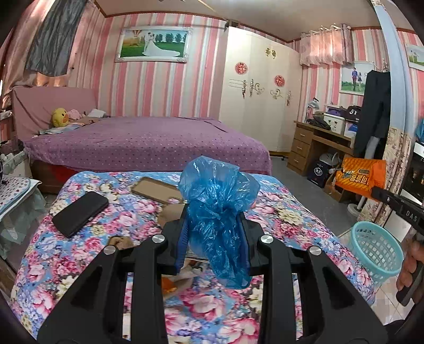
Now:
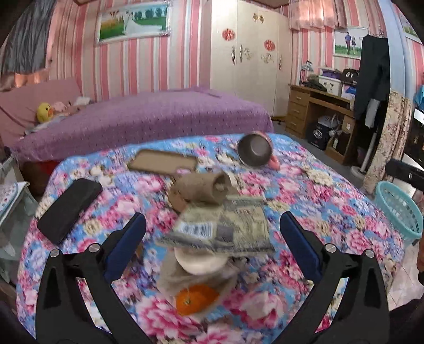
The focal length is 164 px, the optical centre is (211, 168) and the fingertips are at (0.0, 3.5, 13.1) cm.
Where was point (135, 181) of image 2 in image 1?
[135, 202]
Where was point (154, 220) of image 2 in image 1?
[144, 233]
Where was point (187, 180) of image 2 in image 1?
[171, 209]
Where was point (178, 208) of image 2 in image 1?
[162, 227]
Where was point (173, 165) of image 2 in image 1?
[167, 195]
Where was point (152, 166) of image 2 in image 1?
[150, 193]
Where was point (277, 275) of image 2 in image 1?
[224, 286]
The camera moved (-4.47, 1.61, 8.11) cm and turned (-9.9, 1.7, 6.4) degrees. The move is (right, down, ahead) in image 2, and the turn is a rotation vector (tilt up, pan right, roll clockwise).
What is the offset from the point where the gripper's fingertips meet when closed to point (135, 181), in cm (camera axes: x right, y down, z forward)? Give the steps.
In image 1: (135, 202)
Lens distortion: small
Without the rotation = (135, 202) rotated by (9.9, -1.7, -6.4) degrees = (134, 182)
Parallax in x = 134 - 135 = -1 px, too small to triangulate
Estimated depth: about 28.4 cm
Right of the camera: about -14.4 cm
Down from the camera: about 2.5 cm
Offset = (right, down, depth) - fingertips = (-14.4, 2.5, 28.4) - (0.0, 3.5, 13.1) = (-14.4, -1.0, 15.3) cm
Would closing now pinch that exact spot? no
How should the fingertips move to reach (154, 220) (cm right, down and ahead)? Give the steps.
In image 1: (144, 233)
Lens distortion: too large to triangulate
Estimated depth: about 21.6 cm
Right of the camera: about -8.3 cm
Down from the camera: about 7.5 cm
Offset = (right, down, depth) - fingertips = (-8.3, 7.5, 21.6) - (0.0, 3.5, 13.1) = (-8.3, 4.0, 8.5) cm
Would closing now pinch that exact spot? no
